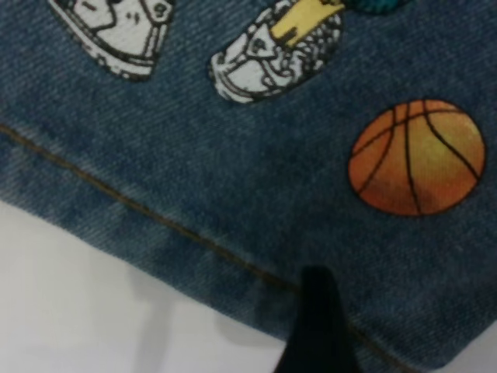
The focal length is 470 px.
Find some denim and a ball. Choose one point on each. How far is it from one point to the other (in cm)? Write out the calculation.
Denim: pixel (221, 196), depth ≈ 12.8 cm
Ball: pixel (416, 162), depth ≈ 12.2 cm
Gap across the image ≈ 5.1 cm
Depth gap = 12.8 - 12.2 = 0.6 cm
Distance = sqrt(gap across the image^2 + depth gap^2) = sqrt(5.1^2 + 0.6^2) = 5.1 cm
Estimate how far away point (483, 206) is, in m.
0.12
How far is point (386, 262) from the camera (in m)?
0.13
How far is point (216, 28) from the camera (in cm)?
11.6
